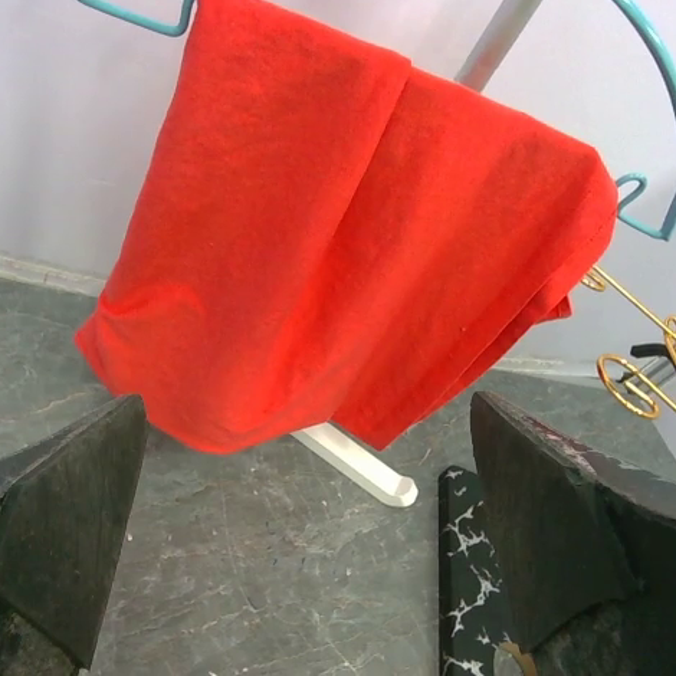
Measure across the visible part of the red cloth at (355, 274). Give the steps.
True size: about 28.1 cm
Edges: (143, 189), (516, 339)
Size in pixels = sqrt((516 - 143)^2 + (339 - 189)^2) = 402 px
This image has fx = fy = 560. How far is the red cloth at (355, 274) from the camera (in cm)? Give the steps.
Depth = focal length * true size / size in pixels = 560 * 28.1 / 402 = 39.1 cm
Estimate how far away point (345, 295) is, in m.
0.39
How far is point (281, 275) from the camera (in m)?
0.38
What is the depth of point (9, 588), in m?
0.08
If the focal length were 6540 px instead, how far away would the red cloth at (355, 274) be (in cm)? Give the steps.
Depth = focal length * true size / size in pixels = 6540 * 28.1 / 402 = 457.1 cm
